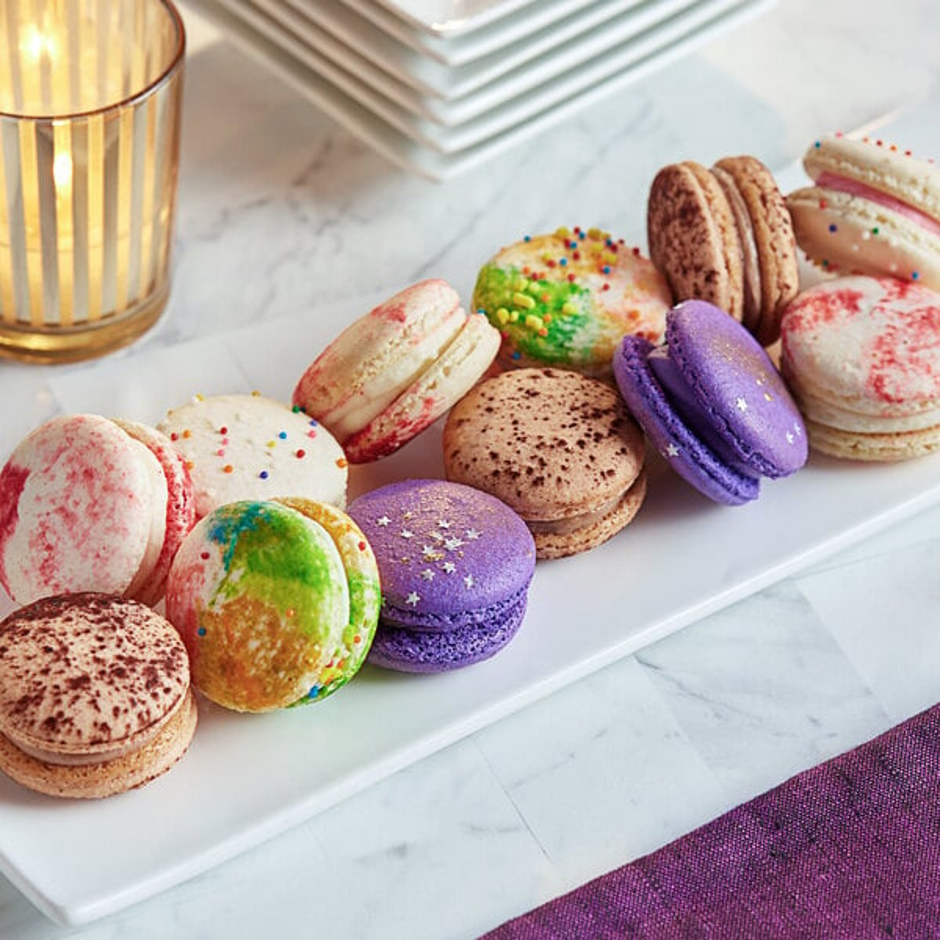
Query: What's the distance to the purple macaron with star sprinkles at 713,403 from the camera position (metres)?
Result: 0.568 metres.
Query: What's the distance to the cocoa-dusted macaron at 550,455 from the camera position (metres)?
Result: 0.569 metres.
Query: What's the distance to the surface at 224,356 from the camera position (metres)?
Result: 0.620 metres.
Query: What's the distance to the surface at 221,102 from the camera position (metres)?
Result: 0.725 metres.
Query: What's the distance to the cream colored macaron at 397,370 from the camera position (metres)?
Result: 0.569 metres.
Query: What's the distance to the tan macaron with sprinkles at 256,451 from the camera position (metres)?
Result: 0.566 metres.
